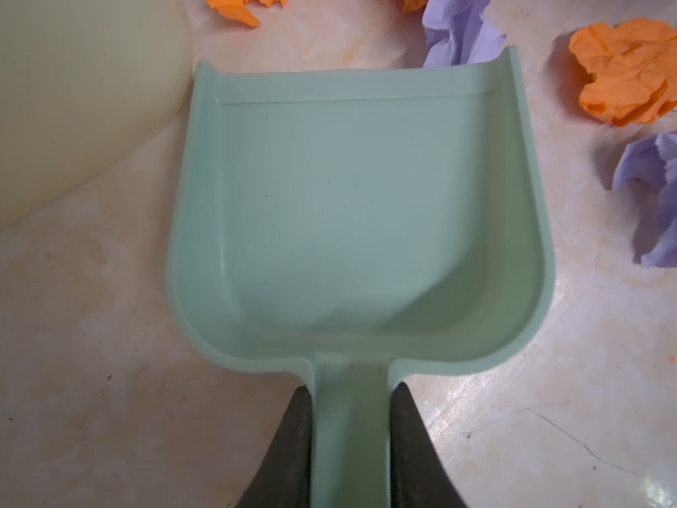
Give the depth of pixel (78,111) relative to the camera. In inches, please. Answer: 4.2
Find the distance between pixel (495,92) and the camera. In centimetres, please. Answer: 13.3
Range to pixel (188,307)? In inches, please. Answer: 4.4
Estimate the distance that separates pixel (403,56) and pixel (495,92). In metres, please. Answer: 0.055
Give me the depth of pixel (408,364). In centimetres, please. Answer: 9.0
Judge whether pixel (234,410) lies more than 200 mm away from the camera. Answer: No.
